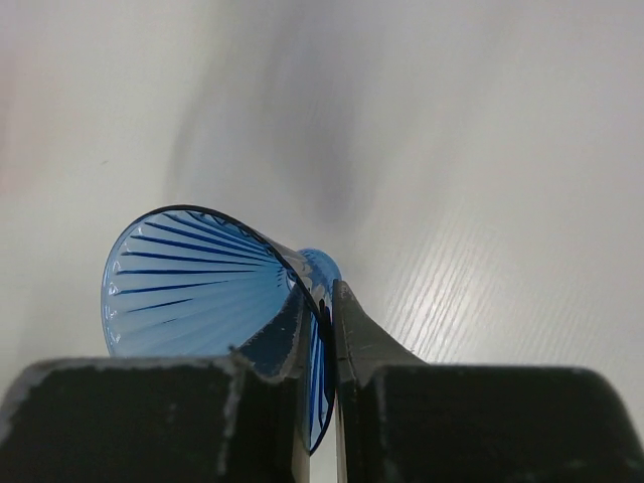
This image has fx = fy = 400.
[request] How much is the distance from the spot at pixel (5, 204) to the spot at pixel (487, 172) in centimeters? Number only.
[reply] 28.9
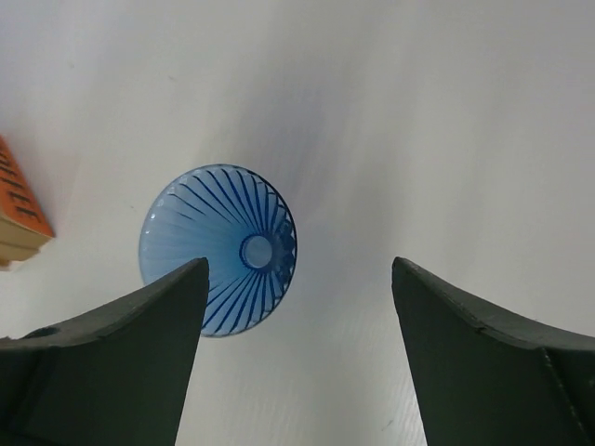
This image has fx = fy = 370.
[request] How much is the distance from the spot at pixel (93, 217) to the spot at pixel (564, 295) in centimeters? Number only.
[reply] 36.5
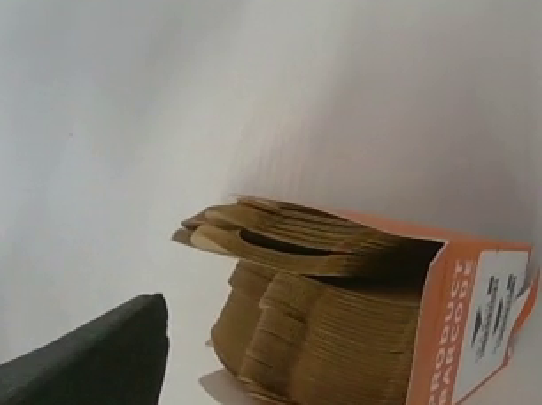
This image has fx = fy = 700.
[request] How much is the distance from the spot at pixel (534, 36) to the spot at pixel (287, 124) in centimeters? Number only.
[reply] 12.7
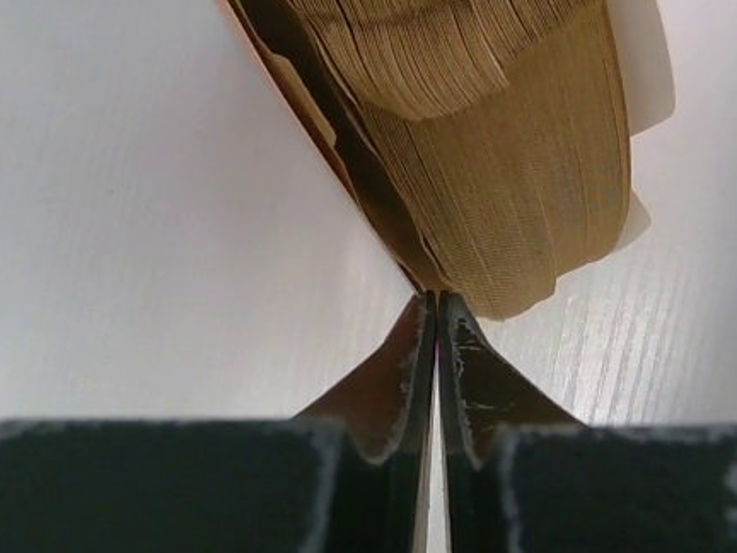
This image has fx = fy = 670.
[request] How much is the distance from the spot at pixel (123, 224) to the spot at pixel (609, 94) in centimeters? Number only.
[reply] 16.0
